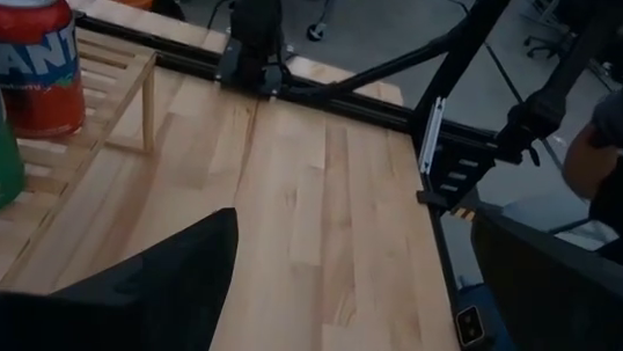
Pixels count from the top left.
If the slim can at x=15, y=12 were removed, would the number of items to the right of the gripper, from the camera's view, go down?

no

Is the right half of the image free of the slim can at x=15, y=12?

yes

